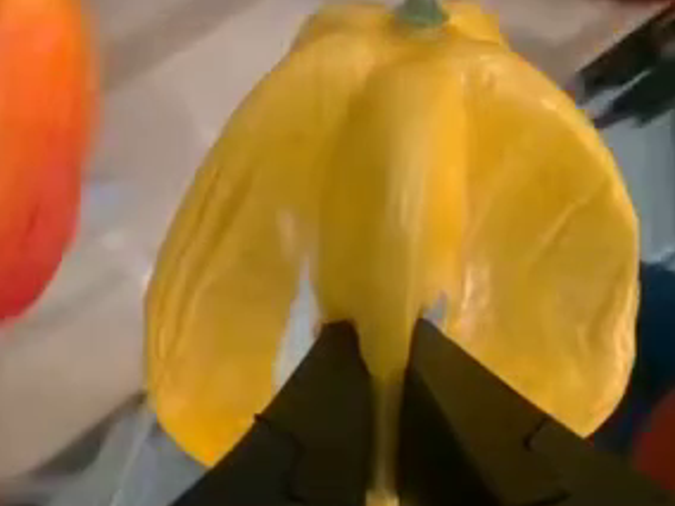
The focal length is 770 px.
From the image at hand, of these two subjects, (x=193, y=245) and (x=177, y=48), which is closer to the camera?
(x=193, y=245)

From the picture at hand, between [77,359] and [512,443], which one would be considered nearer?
[512,443]

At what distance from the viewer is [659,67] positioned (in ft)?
1.27

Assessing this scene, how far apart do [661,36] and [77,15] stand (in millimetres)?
302

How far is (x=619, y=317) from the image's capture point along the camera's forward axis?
0.12m

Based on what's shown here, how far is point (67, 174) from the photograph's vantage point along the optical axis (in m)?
0.22

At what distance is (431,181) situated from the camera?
0.10 m

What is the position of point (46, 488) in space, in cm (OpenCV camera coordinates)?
(-12.7, 10.3, 33.6)

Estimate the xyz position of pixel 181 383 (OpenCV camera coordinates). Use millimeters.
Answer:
(-24, 20, 118)

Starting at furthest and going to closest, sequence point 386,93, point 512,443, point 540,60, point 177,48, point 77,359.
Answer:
point 540,60
point 77,359
point 177,48
point 386,93
point 512,443

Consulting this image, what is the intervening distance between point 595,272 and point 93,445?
0.911ft

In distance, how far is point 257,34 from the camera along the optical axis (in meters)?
0.29

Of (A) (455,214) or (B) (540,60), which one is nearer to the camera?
(A) (455,214)

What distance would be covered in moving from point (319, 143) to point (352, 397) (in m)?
0.04

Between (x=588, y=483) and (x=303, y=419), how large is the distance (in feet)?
0.09

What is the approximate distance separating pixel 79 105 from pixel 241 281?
129mm

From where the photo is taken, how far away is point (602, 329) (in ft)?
0.39

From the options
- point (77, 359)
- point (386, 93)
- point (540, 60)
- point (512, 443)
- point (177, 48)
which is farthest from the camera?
point (540, 60)

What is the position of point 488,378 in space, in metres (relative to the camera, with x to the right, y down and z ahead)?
(0.016, 0.014, 0.086)

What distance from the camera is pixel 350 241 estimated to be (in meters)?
0.10

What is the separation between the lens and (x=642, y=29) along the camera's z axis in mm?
396

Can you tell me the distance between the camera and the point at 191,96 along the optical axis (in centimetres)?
28.8

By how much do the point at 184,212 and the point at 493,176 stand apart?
0.04 m
